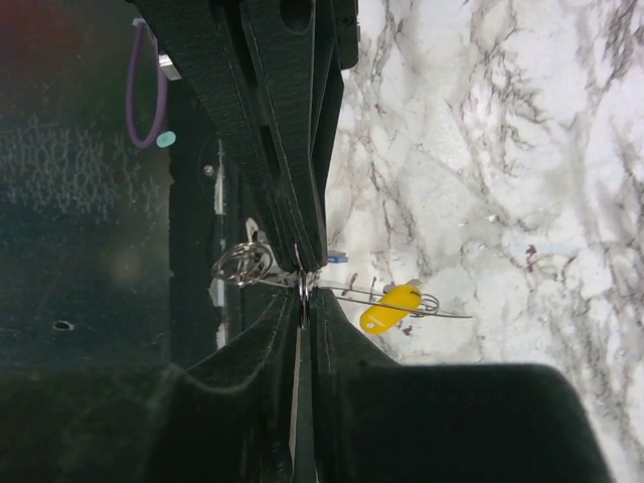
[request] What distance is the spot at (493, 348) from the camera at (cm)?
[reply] 36.1 centimeters.
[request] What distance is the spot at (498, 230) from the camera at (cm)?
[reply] 36.8 centimeters.
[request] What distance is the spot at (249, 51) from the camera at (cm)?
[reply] 10.6 centimeters.
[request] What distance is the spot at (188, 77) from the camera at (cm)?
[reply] 10.4 centimeters.
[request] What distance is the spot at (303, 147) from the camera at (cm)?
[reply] 11.4 centimeters.
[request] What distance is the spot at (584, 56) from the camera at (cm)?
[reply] 36.6 centimeters.
